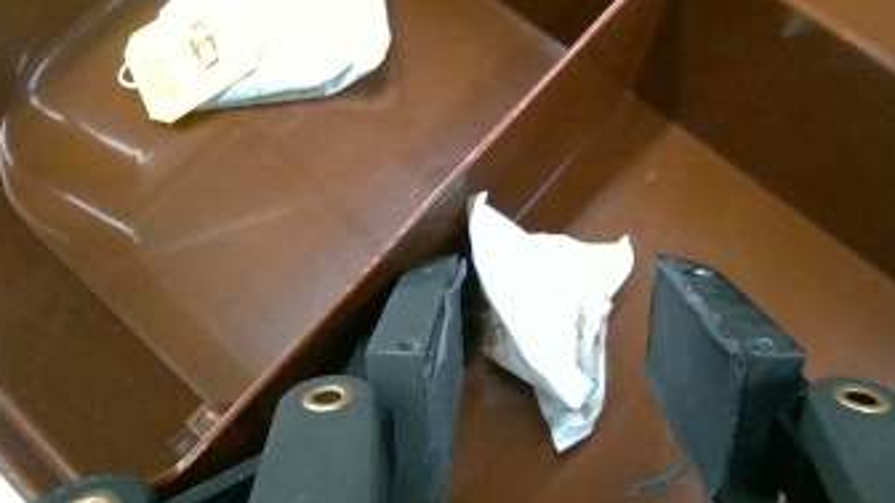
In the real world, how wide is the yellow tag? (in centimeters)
It's about 2.8 cm across.
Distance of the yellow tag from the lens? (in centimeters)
I'd say 14.1 cm.
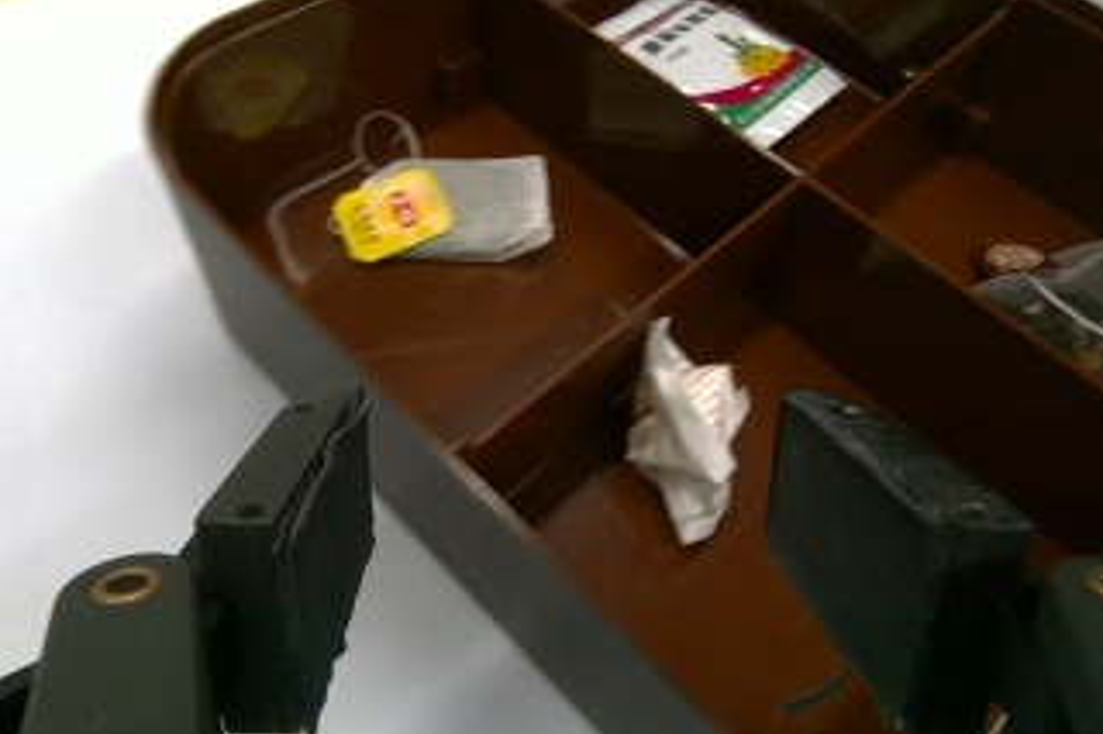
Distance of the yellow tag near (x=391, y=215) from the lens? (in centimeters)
I'd say 22.6 cm.
